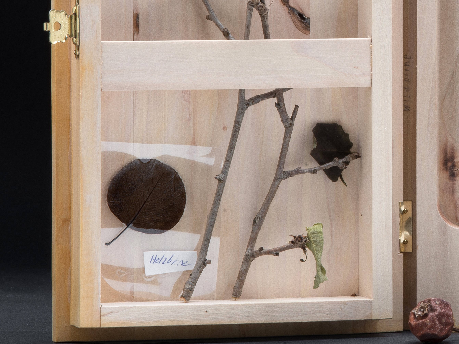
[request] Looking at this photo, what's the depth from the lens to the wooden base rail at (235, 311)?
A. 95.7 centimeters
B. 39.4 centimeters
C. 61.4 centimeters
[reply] C.
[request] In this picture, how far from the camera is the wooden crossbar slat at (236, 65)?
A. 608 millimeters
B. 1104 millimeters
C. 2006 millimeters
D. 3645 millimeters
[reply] A.
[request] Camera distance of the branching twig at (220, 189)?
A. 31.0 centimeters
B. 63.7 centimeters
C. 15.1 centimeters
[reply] B.
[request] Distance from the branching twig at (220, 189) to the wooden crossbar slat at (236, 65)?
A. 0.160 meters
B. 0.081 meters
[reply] B.
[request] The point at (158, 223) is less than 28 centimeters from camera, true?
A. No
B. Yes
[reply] A.
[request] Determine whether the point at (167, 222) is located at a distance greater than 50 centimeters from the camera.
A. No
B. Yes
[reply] B.
